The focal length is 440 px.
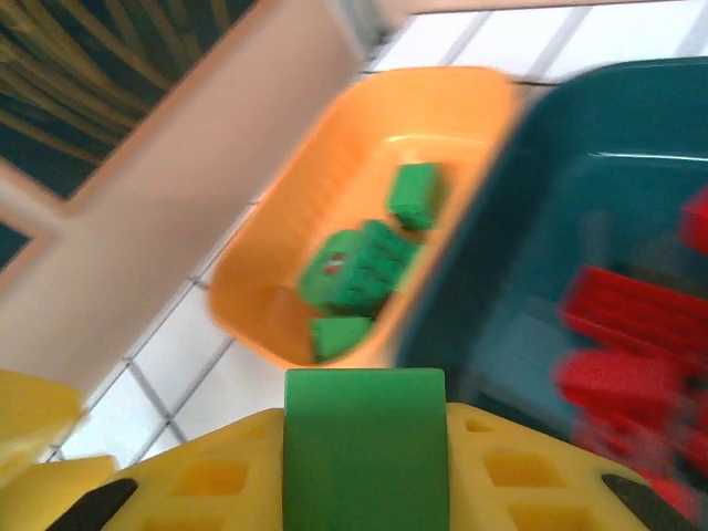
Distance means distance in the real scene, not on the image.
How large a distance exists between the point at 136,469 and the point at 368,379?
42 millimetres

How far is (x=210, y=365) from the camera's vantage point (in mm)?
369

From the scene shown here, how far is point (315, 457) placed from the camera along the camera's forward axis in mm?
80

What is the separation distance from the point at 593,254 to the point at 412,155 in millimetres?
175

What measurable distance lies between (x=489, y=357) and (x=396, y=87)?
22.7 centimetres

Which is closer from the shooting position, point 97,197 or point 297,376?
point 297,376

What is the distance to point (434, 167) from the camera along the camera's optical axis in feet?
1.038

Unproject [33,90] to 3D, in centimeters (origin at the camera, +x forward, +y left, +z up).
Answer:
(37.2, 27.5, 15.5)

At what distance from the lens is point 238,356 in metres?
0.359

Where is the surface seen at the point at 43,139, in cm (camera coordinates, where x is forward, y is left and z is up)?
(38.8, 27.8, 11.7)

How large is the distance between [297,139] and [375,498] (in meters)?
0.522

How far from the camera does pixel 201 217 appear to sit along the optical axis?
1.649 feet

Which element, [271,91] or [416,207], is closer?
[416,207]

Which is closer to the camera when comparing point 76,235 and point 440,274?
point 440,274

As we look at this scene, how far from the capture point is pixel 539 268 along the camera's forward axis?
273 mm

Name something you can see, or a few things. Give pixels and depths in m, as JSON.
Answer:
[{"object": "teal tray", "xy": [531, 199], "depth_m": 0.284}, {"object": "orange tray", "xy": [333, 166], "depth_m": 0.379}]

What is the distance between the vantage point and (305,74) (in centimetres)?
53.7

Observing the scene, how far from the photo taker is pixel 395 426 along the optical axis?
82 millimetres
